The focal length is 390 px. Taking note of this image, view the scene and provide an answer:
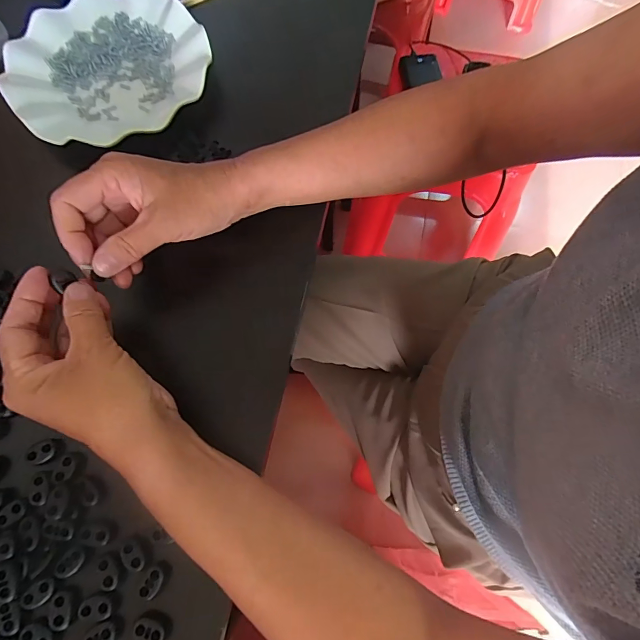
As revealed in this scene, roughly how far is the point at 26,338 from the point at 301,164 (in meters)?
0.22

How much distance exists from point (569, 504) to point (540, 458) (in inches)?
1.22

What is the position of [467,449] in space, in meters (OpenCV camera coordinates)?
(0.125, 0.109, 0.326)

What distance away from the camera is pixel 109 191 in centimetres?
27.0

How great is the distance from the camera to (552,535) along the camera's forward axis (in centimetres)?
19.8

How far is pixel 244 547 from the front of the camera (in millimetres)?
219

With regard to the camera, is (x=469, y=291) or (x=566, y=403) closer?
(x=566, y=403)

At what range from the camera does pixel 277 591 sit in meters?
0.21

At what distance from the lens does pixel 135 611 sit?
26.3 centimetres

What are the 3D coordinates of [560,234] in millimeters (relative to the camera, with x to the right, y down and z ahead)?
(801, -284, 1273)

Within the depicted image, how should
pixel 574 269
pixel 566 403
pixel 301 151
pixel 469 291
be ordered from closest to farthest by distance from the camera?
1. pixel 566 403
2. pixel 574 269
3. pixel 301 151
4. pixel 469 291

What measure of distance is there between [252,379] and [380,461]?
205 millimetres

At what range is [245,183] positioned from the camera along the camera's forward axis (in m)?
0.29

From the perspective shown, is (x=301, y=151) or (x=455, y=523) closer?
(x=301, y=151)

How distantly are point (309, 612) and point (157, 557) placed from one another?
122mm

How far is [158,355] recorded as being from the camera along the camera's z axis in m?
0.35

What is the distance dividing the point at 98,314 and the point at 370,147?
0.23m

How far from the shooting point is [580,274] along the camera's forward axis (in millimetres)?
252

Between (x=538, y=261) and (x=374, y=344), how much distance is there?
0.21 m

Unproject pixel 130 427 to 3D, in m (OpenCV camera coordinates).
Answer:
(-0.104, 0.059, 0.224)

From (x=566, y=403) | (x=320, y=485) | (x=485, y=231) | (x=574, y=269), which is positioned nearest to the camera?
(x=566, y=403)

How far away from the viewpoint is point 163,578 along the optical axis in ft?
0.86

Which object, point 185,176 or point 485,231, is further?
point 485,231
